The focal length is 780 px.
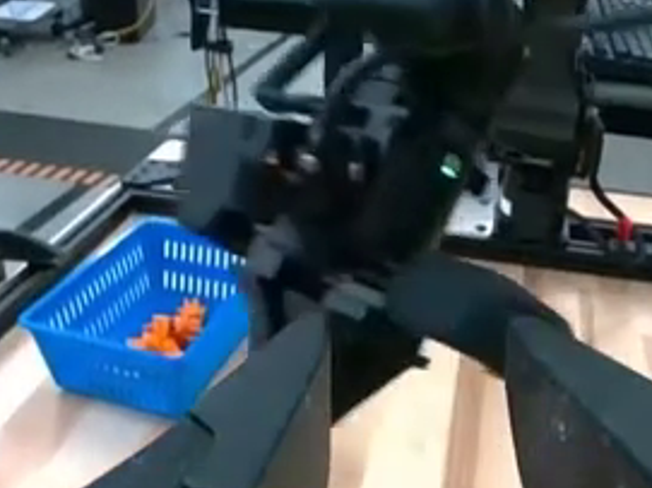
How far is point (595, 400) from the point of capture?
7.9cm

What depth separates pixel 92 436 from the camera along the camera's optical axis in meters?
0.472

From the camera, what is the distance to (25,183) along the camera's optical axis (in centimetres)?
271.5

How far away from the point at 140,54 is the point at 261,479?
432.3 centimetres

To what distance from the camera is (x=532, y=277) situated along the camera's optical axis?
0.646 meters

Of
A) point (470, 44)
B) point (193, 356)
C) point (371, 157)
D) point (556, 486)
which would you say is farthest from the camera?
point (193, 356)

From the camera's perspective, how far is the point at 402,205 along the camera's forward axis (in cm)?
28.1

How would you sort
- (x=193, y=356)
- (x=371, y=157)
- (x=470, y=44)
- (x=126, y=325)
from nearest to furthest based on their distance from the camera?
(x=470, y=44)
(x=371, y=157)
(x=193, y=356)
(x=126, y=325)

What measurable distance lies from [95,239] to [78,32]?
12.685ft

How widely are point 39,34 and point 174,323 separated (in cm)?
415.1

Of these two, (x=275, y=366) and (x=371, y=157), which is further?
(x=371, y=157)

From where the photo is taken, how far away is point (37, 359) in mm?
533

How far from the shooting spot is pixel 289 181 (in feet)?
0.894

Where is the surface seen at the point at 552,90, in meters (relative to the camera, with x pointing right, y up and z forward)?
(0.171, 0.117, 0.580)

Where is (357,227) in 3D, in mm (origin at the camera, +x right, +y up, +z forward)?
(11, 6, 281)

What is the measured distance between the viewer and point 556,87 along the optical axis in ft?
1.901

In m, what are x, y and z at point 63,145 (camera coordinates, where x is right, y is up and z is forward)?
(-1.012, 0.383, 3.026)

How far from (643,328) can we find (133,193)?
45.7cm

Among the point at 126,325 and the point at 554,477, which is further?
the point at 126,325

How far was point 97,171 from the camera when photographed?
2.829 metres

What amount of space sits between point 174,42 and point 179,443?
4508mm

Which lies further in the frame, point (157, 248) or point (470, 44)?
point (157, 248)

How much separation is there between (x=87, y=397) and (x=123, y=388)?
3.7 centimetres
